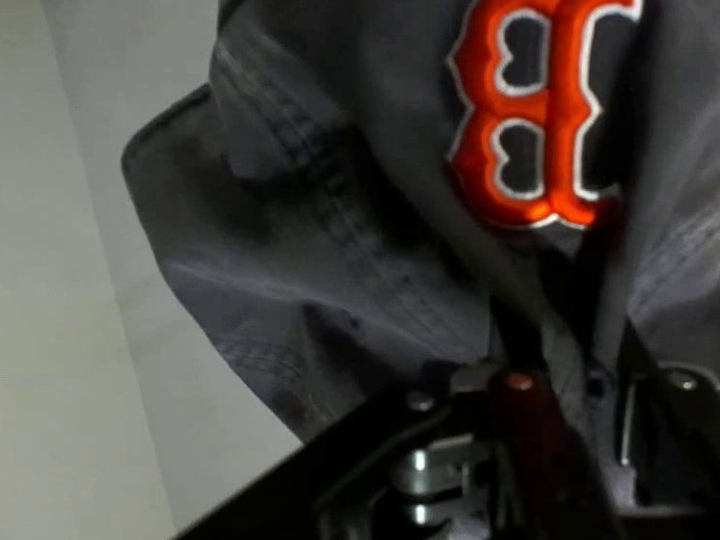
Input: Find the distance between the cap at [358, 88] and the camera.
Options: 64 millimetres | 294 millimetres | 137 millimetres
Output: 137 millimetres
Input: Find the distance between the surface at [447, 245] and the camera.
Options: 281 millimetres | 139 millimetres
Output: 139 millimetres
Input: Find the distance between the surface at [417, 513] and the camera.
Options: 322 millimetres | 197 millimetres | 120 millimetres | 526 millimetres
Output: 120 millimetres
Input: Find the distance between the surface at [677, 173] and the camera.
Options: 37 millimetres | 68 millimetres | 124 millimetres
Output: 124 millimetres
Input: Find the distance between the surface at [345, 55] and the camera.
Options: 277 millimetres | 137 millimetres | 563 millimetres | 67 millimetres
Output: 137 millimetres
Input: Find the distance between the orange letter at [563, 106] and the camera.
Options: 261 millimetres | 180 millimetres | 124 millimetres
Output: 124 millimetres
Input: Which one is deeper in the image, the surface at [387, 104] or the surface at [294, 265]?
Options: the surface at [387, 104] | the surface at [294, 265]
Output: the surface at [294, 265]
